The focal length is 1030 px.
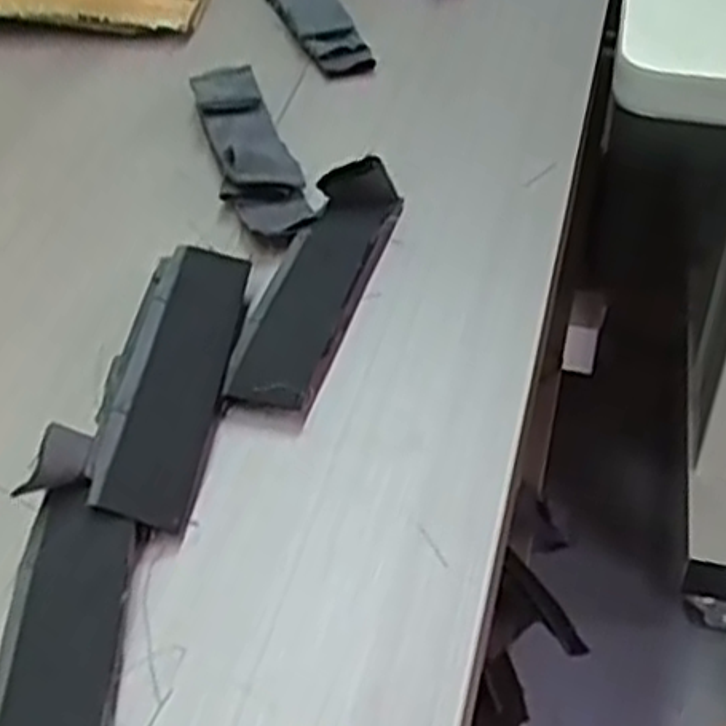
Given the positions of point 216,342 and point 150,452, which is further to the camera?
point 216,342

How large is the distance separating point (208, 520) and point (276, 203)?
24.2 cm

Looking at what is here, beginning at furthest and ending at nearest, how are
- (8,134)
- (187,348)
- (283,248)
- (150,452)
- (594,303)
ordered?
(594,303) > (8,134) > (283,248) > (187,348) > (150,452)

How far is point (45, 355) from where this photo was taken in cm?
54.9

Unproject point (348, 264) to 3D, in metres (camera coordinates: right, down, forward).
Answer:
(-0.008, -0.057, 0.585)

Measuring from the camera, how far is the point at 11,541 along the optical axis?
450 millimetres

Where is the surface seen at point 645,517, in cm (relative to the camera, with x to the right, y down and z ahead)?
(38.0, 20.8, 138.0)

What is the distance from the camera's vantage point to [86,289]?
0.584m

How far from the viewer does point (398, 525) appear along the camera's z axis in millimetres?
467

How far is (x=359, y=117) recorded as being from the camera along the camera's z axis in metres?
0.776

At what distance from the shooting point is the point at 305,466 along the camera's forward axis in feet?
1.616

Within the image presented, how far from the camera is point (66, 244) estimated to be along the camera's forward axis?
2.066ft

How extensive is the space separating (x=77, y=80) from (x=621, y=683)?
29.62 inches

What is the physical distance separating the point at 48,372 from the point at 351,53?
0.371 meters

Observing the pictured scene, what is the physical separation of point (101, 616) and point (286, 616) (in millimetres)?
75

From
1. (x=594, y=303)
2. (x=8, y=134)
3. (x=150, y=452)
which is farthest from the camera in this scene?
(x=594, y=303)

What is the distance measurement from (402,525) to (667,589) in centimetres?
85.3

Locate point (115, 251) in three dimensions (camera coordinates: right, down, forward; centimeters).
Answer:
(-14.8, -6.7, 61.4)

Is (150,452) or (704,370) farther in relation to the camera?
(704,370)

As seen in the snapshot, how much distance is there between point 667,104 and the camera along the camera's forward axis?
0.770 metres

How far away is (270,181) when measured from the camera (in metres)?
0.637

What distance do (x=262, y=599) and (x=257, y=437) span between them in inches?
3.67

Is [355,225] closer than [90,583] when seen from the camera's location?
No
